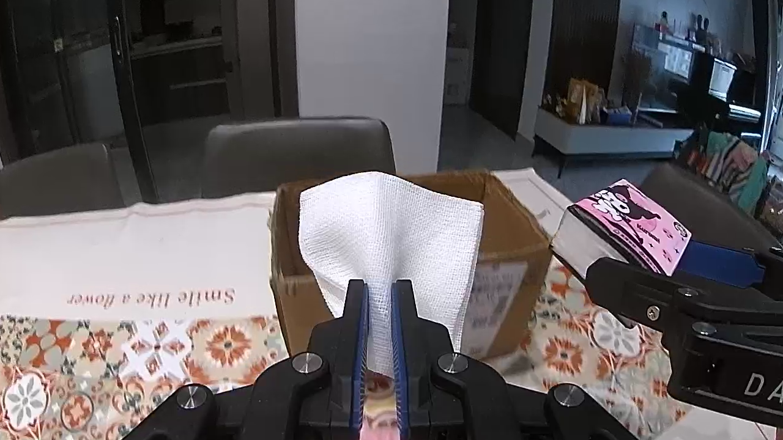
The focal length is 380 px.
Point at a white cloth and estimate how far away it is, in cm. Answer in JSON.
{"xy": [374, 228], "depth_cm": 14.1}
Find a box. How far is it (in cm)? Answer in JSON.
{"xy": [486, 324], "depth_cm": 32.0}
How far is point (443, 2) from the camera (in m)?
1.295
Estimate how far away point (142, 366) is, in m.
0.323
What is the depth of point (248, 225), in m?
0.569
